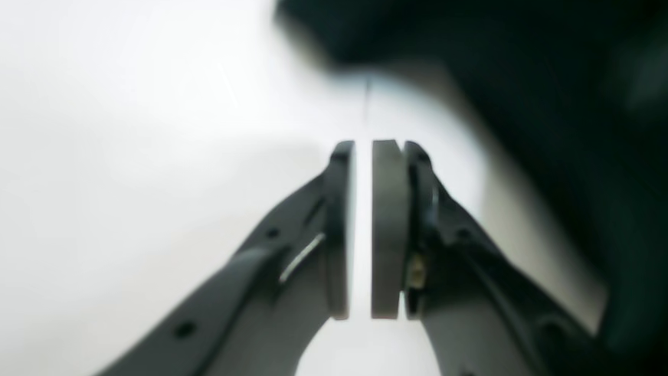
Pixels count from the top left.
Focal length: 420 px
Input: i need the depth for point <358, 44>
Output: roughly 15.0 centimetres
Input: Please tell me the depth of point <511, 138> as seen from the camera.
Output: roughly 14.8 centimetres
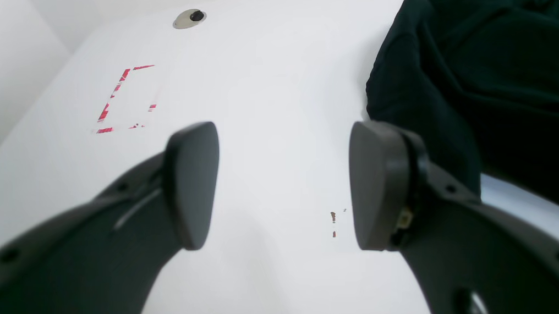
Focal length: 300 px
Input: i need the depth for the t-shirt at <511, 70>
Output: roughly 25.0 centimetres
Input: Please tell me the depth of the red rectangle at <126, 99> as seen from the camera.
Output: roughly 44.5 centimetres
